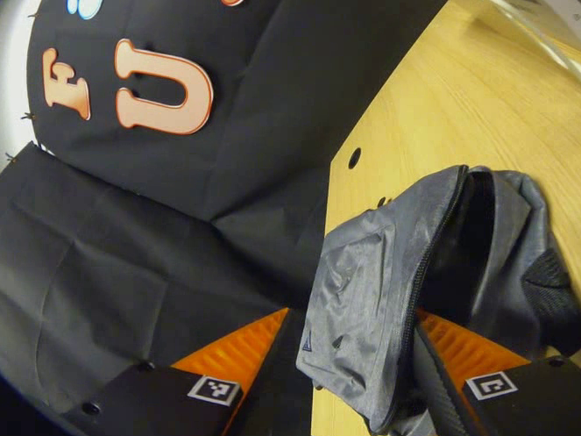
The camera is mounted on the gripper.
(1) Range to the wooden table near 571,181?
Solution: Around 14.0 cm.
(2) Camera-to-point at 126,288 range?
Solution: Around 91.4 cm.
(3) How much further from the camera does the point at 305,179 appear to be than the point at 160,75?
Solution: Around 28.2 cm.
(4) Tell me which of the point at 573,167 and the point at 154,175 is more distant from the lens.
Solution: The point at 154,175.
